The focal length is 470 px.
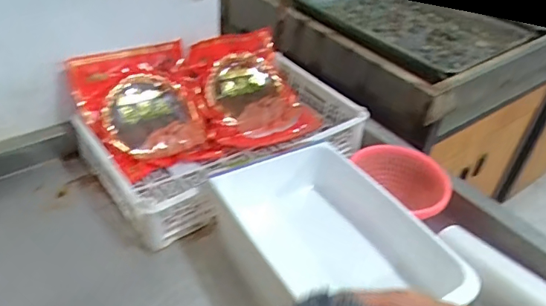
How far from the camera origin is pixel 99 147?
75.6cm

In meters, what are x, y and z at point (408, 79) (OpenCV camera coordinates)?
(0.270, -0.148, 0.941)

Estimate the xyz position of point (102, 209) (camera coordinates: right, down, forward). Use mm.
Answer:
(-272, 89, 749)

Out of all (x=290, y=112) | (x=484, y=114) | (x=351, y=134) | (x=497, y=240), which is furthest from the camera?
(x=484, y=114)

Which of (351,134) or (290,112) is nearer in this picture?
(351,134)

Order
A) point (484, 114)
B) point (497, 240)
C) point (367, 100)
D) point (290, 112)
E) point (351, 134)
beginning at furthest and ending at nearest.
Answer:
point (484, 114), point (367, 100), point (290, 112), point (351, 134), point (497, 240)

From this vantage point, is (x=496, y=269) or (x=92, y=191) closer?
(x=496, y=269)

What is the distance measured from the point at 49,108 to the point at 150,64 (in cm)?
18.8

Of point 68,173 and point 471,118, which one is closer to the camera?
point 68,173

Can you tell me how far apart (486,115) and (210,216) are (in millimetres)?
882

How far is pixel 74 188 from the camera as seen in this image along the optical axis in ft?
2.566

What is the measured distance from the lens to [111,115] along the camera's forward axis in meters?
0.811

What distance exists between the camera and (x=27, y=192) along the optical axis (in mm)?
778

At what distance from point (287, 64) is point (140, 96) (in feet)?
1.027

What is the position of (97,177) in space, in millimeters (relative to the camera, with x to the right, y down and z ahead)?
(-296, 42, 793)

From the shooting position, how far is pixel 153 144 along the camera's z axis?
812mm

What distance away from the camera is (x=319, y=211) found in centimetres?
71.0

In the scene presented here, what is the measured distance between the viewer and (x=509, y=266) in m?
0.618

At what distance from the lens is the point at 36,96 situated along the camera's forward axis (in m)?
0.805

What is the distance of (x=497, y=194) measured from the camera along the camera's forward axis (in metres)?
1.752

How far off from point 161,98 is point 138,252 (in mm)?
302

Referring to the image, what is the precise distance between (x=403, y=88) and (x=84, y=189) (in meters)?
0.630

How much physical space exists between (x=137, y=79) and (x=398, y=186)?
0.502 metres
